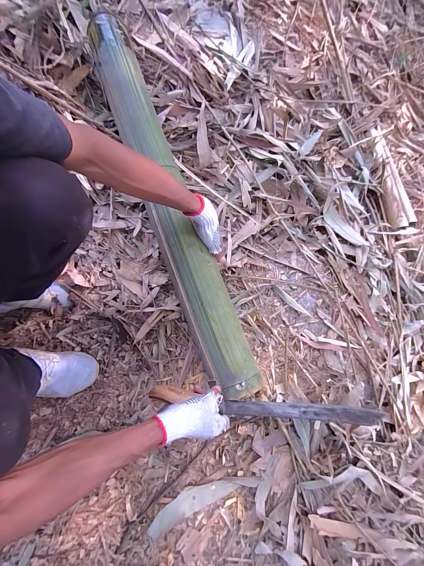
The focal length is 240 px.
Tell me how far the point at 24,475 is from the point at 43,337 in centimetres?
32.6

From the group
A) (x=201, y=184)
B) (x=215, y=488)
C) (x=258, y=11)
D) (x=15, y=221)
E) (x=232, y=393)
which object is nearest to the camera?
(x=15, y=221)

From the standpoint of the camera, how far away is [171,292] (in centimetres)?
64.0

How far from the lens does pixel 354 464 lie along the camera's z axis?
0.552 metres

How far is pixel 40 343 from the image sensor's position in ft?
1.859

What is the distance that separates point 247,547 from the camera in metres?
0.540

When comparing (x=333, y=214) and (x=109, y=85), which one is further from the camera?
(x=333, y=214)

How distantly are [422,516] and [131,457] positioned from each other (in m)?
0.633

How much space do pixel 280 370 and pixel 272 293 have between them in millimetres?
195

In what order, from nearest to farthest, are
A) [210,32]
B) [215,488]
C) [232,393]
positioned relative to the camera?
[232,393], [215,488], [210,32]

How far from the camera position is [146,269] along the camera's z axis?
24.81 inches

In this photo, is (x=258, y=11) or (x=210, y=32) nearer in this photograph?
(x=210, y=32)

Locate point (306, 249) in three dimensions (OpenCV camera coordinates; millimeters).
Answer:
(274, -96, 708)

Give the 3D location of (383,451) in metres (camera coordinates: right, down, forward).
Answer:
(0.403, 0.396, 0.571)

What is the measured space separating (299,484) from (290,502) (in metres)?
0.055

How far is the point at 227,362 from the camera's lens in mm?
493

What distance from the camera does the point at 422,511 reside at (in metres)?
0.524

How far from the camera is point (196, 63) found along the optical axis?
75.0 cm

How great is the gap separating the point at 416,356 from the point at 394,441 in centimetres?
26.7

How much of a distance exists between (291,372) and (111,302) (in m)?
0.478

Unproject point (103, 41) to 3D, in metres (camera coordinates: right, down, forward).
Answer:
(-0.276, -0.616, 0.622)

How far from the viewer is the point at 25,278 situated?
0.375 meters

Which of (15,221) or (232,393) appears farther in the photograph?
(232,393)
